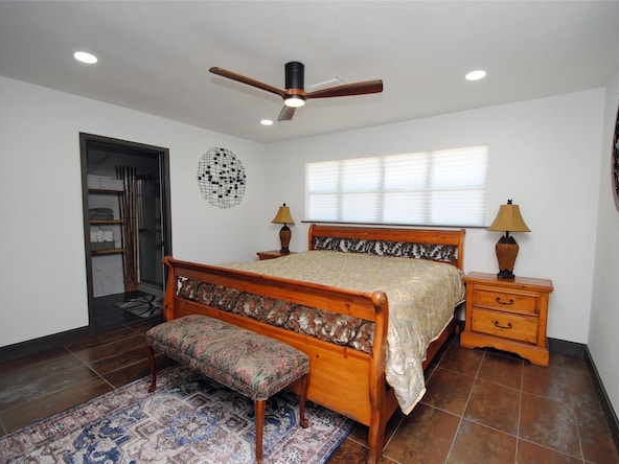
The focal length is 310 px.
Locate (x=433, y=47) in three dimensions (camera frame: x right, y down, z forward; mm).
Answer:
(852, -1268, 2097)

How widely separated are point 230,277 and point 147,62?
1.79 metres

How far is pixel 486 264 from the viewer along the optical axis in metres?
3.38

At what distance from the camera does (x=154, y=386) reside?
92.5 inches

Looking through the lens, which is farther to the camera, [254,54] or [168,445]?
[254,54]

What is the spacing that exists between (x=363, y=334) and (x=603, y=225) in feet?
7.83

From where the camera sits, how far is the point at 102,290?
5036 millimetres

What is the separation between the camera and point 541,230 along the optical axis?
3.05m

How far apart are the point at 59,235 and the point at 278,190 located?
2.95 metres

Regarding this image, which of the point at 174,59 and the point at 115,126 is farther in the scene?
the point at 115,126

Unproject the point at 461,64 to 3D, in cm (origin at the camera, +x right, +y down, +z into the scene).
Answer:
(116, -128, 233)

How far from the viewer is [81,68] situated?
2537 mm

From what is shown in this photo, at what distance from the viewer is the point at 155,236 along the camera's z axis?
5.21 meters

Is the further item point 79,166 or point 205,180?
point 205,180

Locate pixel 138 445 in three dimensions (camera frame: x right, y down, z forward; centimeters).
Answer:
(-100, 125, 181)

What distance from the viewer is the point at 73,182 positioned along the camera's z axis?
125 inches

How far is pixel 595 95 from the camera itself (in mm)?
2756

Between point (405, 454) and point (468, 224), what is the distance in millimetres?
2584

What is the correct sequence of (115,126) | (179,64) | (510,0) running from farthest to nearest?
(115,126)
(179,64)
(510,0)

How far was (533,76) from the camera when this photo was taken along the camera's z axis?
99.3 inches

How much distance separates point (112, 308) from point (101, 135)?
2.39 meters

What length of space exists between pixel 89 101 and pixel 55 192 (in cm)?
101

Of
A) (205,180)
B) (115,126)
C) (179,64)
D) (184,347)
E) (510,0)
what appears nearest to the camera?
(510,0)
